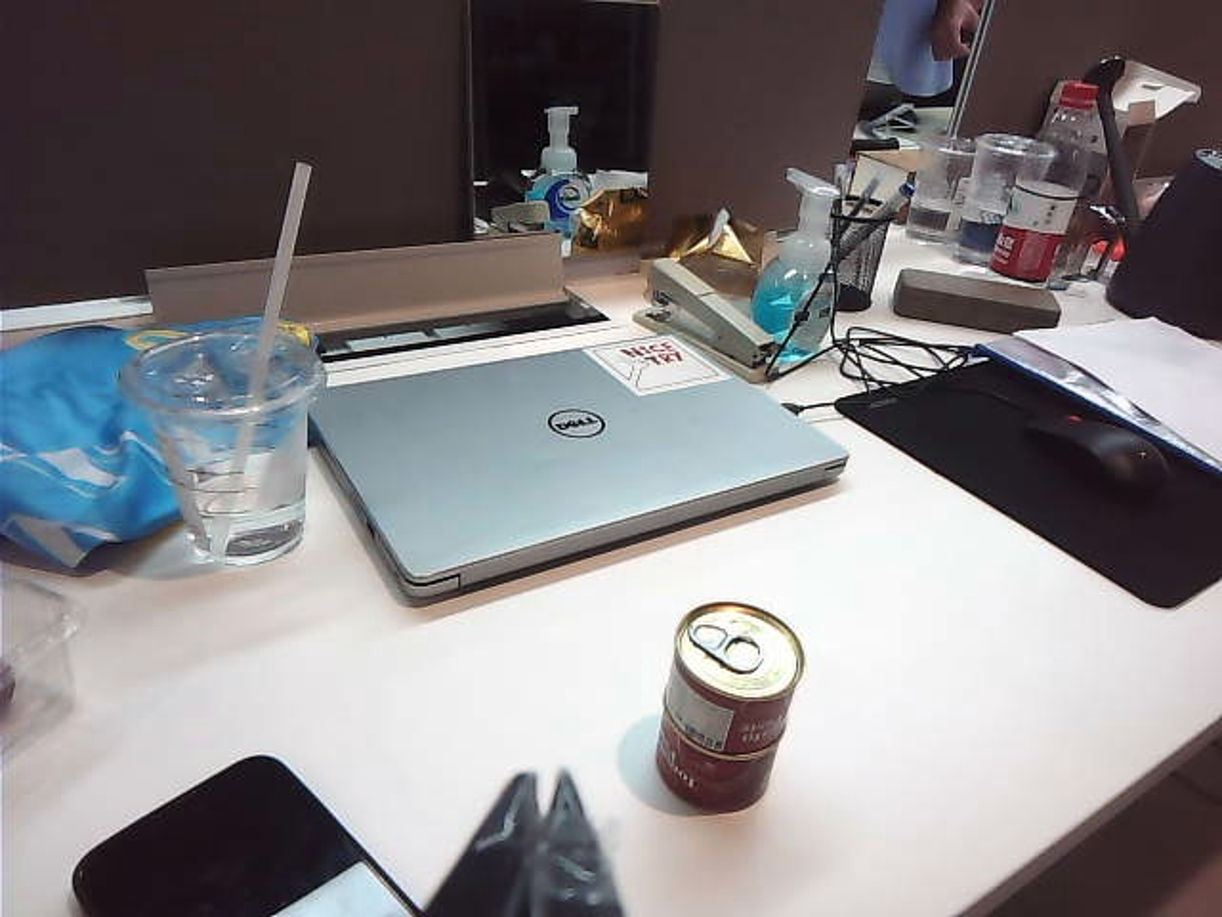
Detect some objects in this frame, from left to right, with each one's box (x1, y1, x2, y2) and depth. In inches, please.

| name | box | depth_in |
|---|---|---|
| clear plastic container | [0, 575, 82, 760] | 14.8 |
| blue plastic bag | [0, 319, 258, 567] | 19.5 |
| black smartphone | [73, 757, 424, 917] | 13.2 |
| clear plastic cup | [120, 329, 325, 565] | 17.4 |
| white drinking straw | [220, 162, 311, 552] | 18.2 |
| silver laptop | [311, 338, 848, 598] | 21.2 |
| plastic bottle | [525, 107, 590, 239] | 34.1 |
| stapler | [634, 258, 779, 382] | 31.3 |
| small brown can | [657, 713, 777, 812] | 14.6 |
| small brown can | [664, 602, 804, 755] | 13.9 |
| plastic bottle | [752, 168, 838, 361] | 30.1 |
| black mouse pad | [836, 361, 1222, 608] | 27.9 |
| clear plastic cup | [905, 138, 976, 241] | 42.9 |
| clear plastic cup | [957, 134, 1056, 266] | 39.4 |
| plastic bottle | [989, 82, 1098, 283] | 36.0 |
| black computer mouse | [1025, 415, 1170, 495] | 24.9 |
| plastic bottle | [1043, 82, 1109, 288] | 41.0 |

